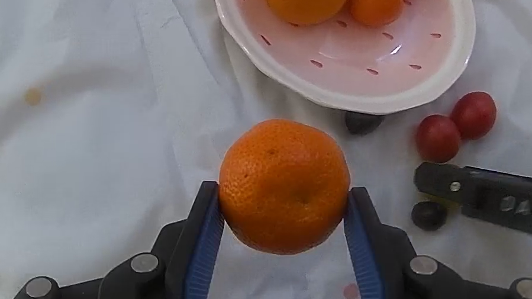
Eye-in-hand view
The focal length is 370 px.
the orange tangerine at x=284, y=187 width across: 0.040m
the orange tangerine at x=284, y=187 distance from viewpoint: 0.102m
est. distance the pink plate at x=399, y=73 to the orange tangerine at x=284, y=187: 0.169m
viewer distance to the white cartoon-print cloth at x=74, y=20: 0.197m
